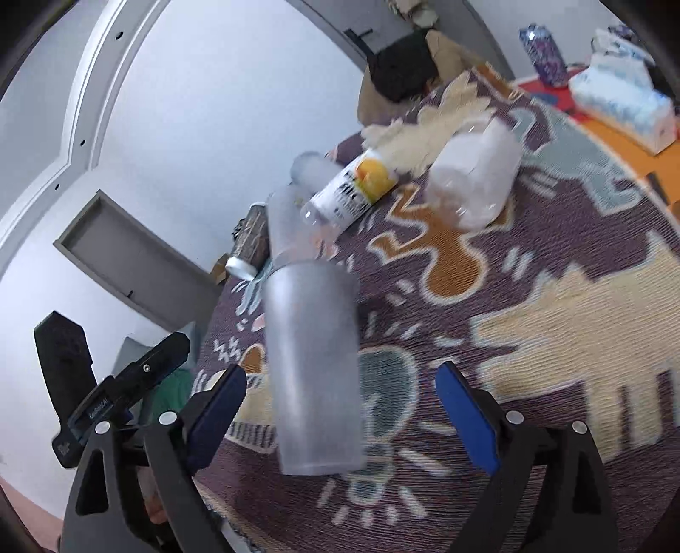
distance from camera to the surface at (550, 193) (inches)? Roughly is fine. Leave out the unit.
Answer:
6
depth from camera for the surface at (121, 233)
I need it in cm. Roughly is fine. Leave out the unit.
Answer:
195
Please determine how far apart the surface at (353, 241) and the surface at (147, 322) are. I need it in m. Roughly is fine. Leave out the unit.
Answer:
2.57
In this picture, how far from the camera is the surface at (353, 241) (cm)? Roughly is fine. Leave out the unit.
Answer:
32
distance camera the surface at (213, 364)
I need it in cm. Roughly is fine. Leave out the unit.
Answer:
39
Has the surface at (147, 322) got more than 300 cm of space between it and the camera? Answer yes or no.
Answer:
no
